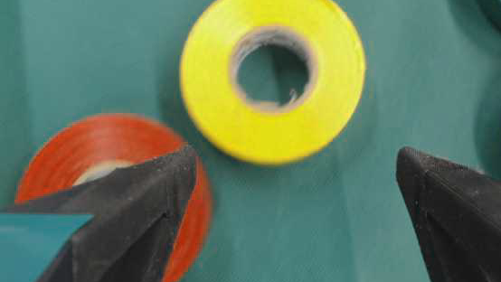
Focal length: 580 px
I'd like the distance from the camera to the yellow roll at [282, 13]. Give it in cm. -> ~24 cm
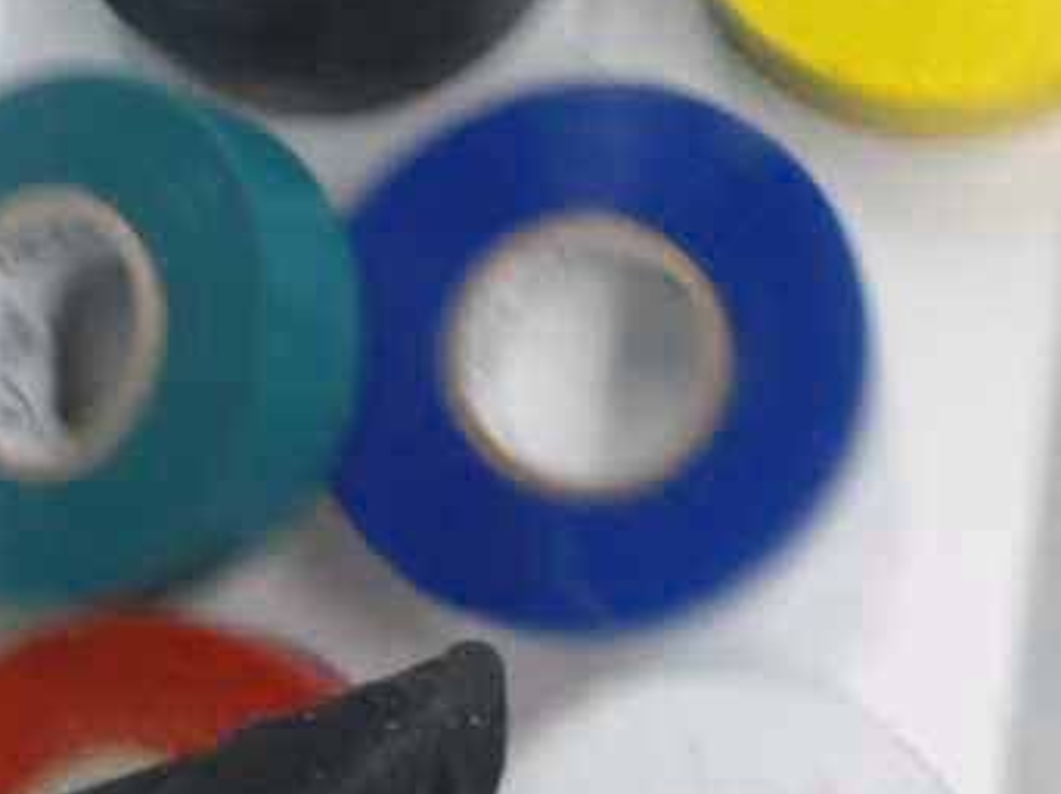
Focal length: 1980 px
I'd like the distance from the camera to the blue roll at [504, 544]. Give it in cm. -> ~26 cm
